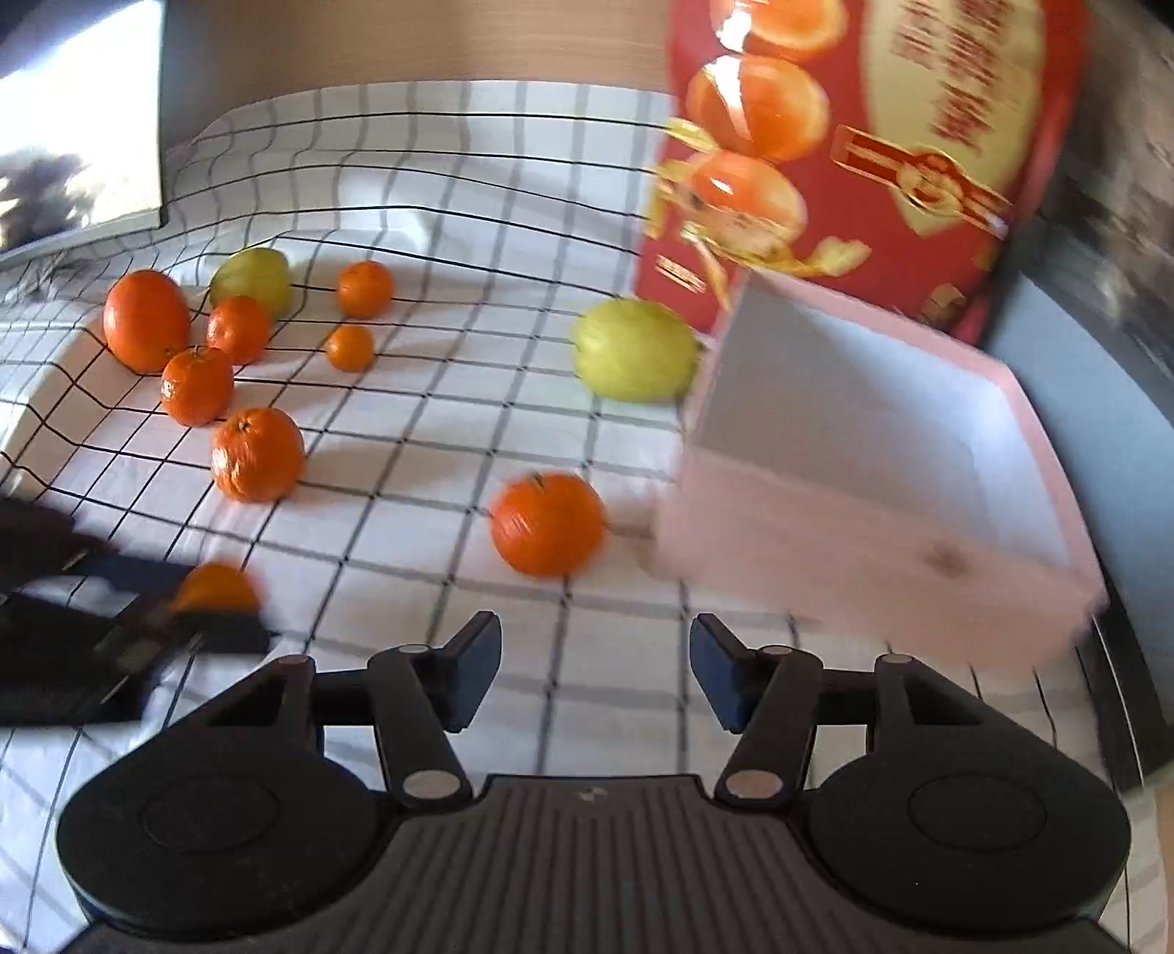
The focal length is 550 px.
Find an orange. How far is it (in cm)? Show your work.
Location: (549, 523)
Edges: (489, 525), (607, 525)
Size in the image = 607 - 489 = 118 px
Actual size ≈ 4.5 cm
Depth = focal length · actual size / size in the image = 550 · 4.5 / 118 = 21.0 cm
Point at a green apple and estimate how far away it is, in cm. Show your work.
Location: (635, 349)
Edges: (627, 402), (642, 299)
Size in the image = √((642 - 627)² + (402 - 299)²) = 104 px
Actual size ≈ 5.6 cm
Depth = focal length · actual size / size in the image = 550 · 5.6 / 104 = 29.6 cm
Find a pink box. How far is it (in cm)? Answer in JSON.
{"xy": [874, 558], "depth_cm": 17.9}
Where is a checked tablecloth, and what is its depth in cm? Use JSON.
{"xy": [456, 221], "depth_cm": 35.9}
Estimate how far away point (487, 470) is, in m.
0.258
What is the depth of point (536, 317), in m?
0.370
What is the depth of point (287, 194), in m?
0.355
